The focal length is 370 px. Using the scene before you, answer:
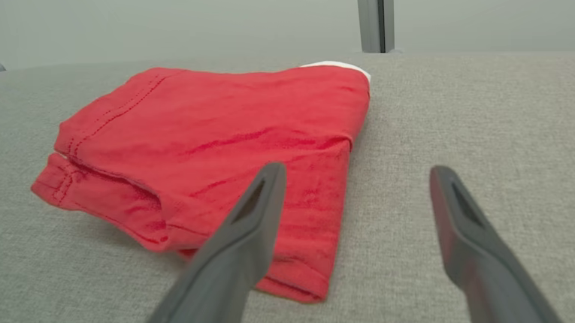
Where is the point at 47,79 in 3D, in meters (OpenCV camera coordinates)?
(-0.288, -0.101, 0.504)

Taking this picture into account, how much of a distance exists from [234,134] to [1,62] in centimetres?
111.6

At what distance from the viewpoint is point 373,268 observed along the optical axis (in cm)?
17.6

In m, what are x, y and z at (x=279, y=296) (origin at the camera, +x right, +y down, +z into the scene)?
(-0.003, 0.063, 0.178)

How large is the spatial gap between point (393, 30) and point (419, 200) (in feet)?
1.768

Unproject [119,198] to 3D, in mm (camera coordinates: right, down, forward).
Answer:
(-81, 18, 200)

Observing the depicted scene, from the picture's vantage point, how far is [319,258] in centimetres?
16.9

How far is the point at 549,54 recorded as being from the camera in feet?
1.062

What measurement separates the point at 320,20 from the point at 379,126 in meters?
0.480

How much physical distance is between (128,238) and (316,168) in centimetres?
11.7

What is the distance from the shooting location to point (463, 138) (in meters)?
0.233

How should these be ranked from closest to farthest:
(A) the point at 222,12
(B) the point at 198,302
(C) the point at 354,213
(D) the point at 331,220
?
(B) the point at 198,302 < (D) the point at 331,220 < (C) the point at 354,213 < (A) the point at 222,12

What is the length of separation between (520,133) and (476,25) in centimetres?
45.7

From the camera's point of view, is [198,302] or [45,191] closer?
[198,302]

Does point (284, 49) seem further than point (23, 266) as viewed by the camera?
Yes

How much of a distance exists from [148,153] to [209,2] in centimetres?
61.2

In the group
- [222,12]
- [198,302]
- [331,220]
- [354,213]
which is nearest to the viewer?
[198,302]

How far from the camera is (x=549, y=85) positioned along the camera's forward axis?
0.270m

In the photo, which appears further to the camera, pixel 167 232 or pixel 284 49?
pixel 284 49

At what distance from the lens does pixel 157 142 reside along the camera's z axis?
215 millimetres

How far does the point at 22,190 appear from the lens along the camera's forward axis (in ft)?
0.965

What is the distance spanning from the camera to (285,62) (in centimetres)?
41.2

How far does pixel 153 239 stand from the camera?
0.185 meters
